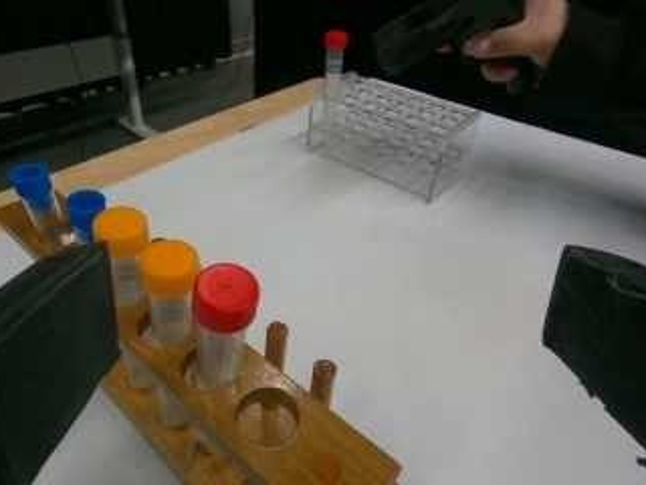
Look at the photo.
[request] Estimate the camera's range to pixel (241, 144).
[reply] Approx. 19.8 inches
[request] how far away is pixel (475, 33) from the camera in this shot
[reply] Approx. 14.2 inches
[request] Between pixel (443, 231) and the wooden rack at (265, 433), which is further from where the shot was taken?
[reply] Pixel (443, 231)
